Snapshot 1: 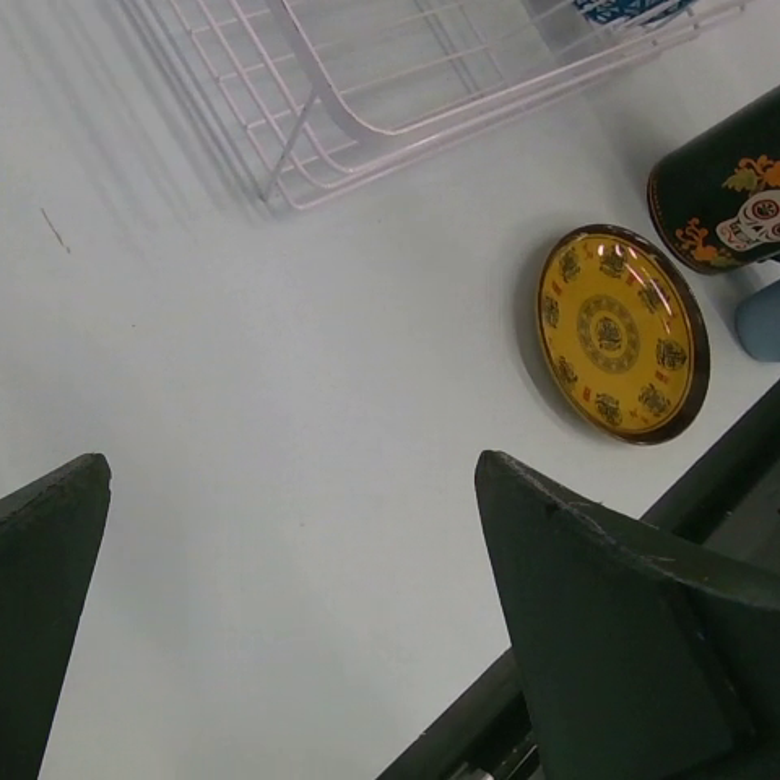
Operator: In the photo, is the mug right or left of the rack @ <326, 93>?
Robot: Right.
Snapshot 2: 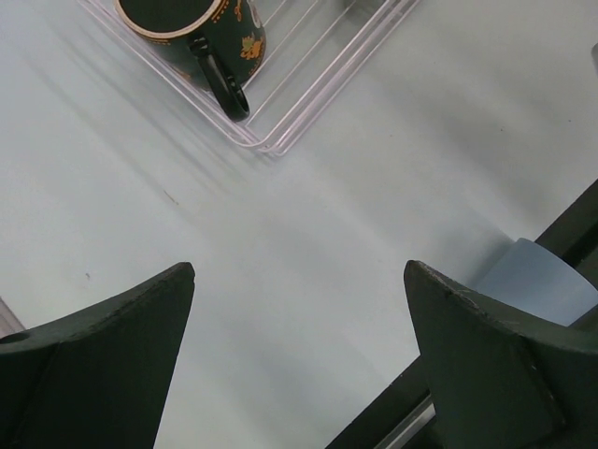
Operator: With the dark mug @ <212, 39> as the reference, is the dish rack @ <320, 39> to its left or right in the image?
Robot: Right.
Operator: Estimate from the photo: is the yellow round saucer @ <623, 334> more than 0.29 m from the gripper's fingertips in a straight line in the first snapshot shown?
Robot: Yes.
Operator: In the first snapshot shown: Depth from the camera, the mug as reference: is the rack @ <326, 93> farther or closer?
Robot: Closer.
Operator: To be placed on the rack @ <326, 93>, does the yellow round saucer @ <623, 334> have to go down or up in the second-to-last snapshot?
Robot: Up.
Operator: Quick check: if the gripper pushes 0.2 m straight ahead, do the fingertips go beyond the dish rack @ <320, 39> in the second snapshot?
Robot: No.
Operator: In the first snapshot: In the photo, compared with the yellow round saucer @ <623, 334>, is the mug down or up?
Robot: Up.
